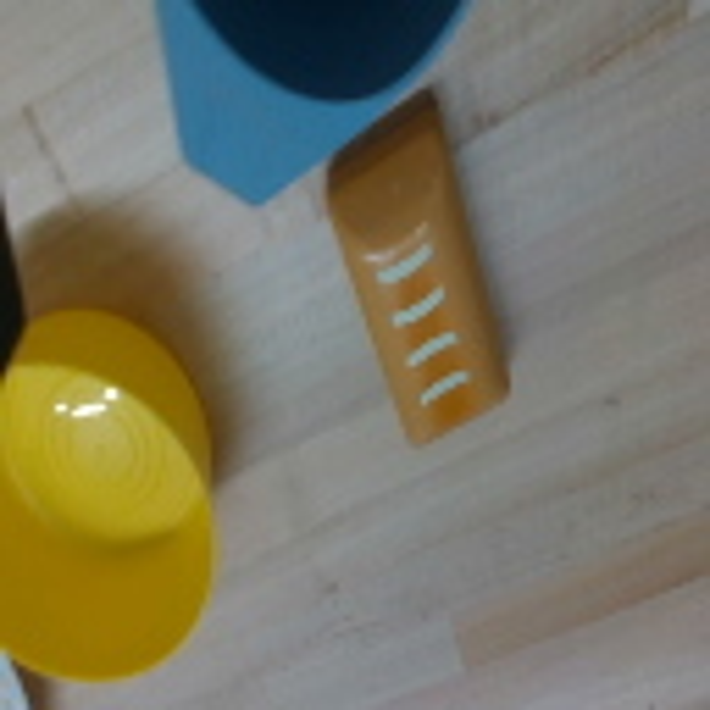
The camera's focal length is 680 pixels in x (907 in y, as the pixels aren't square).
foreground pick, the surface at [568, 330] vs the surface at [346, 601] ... surface at [568, 330]
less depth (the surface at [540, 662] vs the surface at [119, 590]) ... surface at [119, 590]
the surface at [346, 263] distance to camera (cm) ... 25.6
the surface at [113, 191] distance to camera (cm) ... 26.2
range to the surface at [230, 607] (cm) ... 34.6
